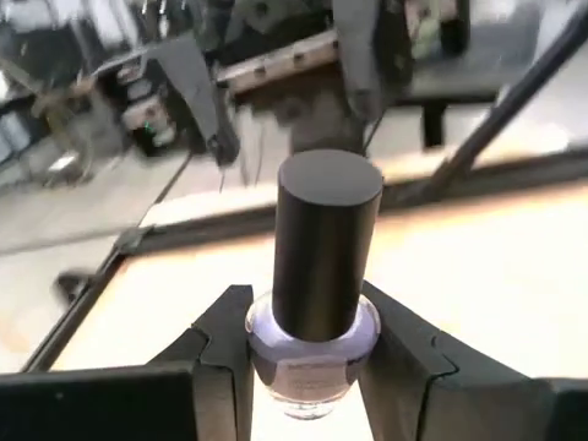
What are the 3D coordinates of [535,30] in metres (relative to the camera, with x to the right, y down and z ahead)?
(0.430, -0.340, 0.735)

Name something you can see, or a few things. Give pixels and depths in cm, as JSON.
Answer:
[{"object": "dark cap", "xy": [328, 239], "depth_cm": 6.4}, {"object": "pale purple nail polish bottle", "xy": [312, 357], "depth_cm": 7.5}]

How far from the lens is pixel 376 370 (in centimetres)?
8.1

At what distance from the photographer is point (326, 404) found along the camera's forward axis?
0.268ft

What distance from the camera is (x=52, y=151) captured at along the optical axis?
4281 mm

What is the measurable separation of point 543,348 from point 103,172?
4.448m

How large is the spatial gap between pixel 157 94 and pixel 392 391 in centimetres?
17.8

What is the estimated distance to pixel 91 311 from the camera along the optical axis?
0.541 meters

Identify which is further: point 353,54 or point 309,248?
point 353,54

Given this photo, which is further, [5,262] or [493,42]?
[5,262]

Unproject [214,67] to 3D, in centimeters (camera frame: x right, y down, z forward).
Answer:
(-4.0, -7.6, 19.6)

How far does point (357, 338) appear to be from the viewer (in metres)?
0.078

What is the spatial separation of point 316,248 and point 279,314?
0.74 inches

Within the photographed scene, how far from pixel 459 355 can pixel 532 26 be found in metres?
0.862

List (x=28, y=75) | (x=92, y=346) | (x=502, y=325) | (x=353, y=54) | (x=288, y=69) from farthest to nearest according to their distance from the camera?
(x=28, y=75) → (x=92, y=346) → (x=502, y=325) → (x=288, y=69) → (x=353, y=54)

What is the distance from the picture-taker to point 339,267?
0.068m

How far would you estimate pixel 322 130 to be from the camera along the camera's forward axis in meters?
0.221

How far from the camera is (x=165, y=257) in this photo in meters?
0.618
